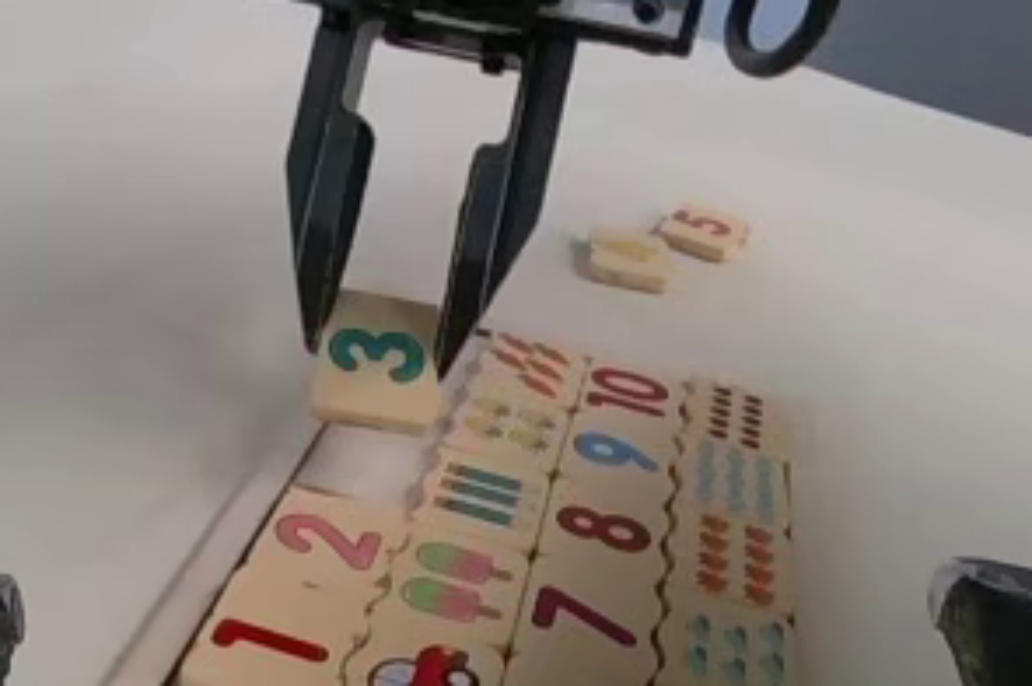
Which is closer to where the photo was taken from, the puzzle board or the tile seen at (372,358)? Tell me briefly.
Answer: It looks like the puzzle board is nearer.
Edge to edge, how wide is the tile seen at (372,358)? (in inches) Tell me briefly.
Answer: Just about 1.0 inches.
